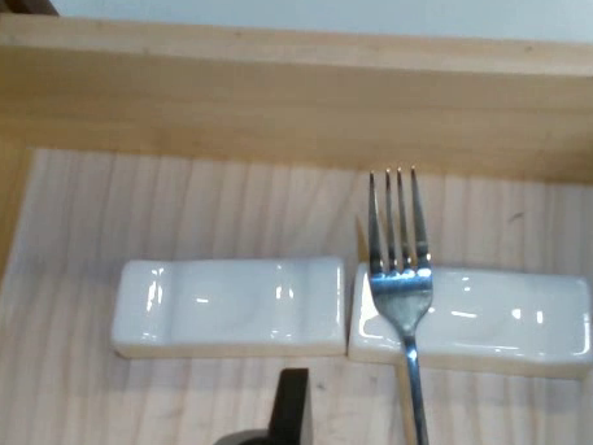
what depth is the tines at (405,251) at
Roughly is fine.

approx. 34 centimetres

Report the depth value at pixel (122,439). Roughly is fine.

approx. 36 centimetres

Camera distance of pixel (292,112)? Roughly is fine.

approx. 35 centimetres

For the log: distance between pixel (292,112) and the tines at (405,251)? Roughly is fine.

approx. 8 centimetres

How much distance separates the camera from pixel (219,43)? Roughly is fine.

approx. 32 centimetres

